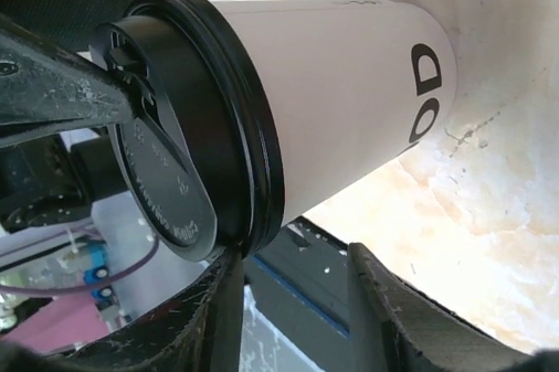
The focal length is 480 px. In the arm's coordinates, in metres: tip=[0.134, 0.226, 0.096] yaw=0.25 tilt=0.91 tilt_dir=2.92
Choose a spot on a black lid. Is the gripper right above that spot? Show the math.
Black lid: pixel (197, 150)
Spot straight below the gripper: (469, 163)
Error right in the image ≈ -0.006 m
Error up in the image ≈ 0.041 m
Image right, in the arm's axes = (cos(yaw), sin(yaw)) = (cos(0.25), sin(0.25)) = (0.969, 0.247)
Image up, in the arm's axes = (-sin(yaw), cos(yaw)) = (-0.247, 0.969)
Move = error right × image right + error up × image up = -0.006 × (0.969, 0.247) + 0.041 × (-0.247, 0.969) = (-0.016, 0.038) m
Goal = tip + move = (0.134, 0.226) + (-0.016, 0.038) = (0.118, 0.264) m
Length of the move = √((-0.016)² + 0.038²) = 0.041 m
Lined up (within 0.02 m)? 0.041 ≥ 0.02, so no
